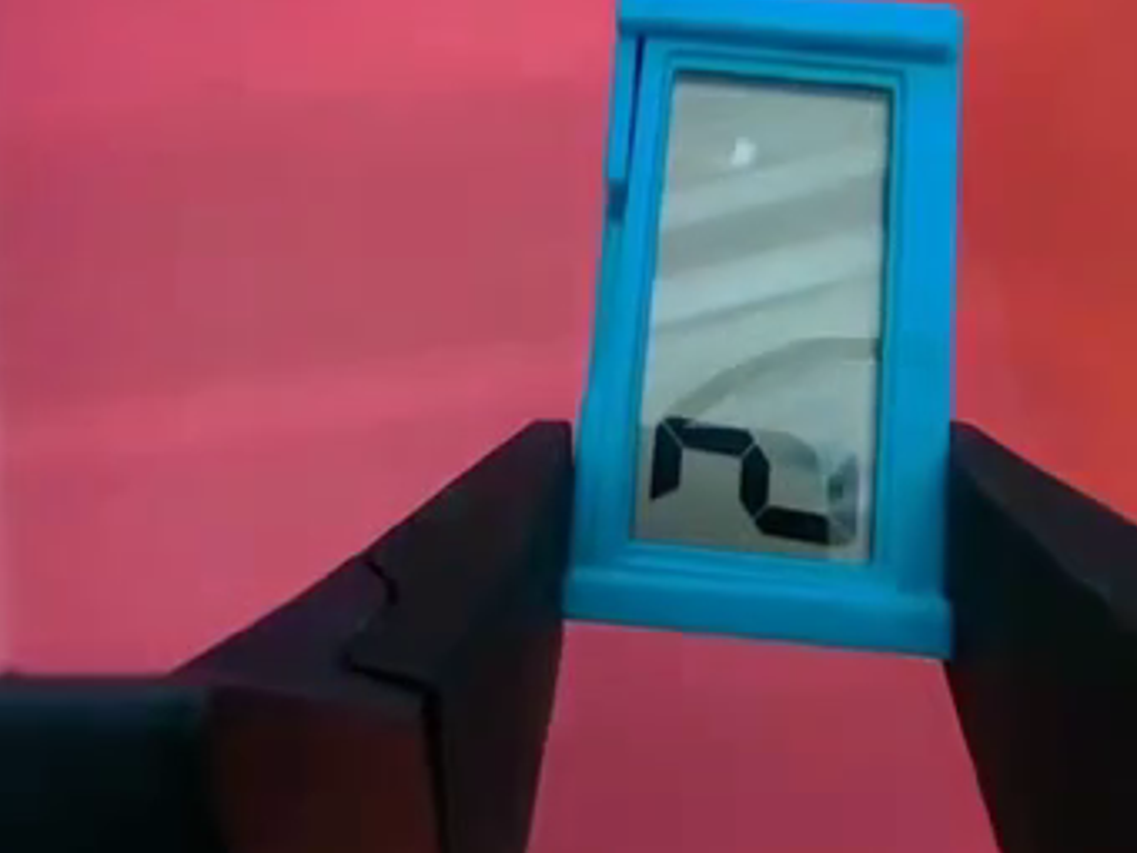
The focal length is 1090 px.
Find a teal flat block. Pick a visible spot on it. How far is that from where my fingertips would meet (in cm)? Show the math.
Where the fingertips would meet: pixel (739, 471), depth ≈ 11.0 cm
Teal flat block: pixel (770, 322), depth ≈ 10.0 cm
Ahead = object depth − fingertip depth = 10.0 − 11.0 = -1.0 cm
Right of the fingertips ≈ 0.2 cm
Down from the fingertips ≈ -1.5 cm
Straight-line distance = √(ahead² + right² + down²) = √((-1.0)² + 0.2² + (-1.5)²) = 1.8 cm
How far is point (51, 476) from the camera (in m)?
0.163
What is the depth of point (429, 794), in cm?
6.1
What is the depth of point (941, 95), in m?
0.103
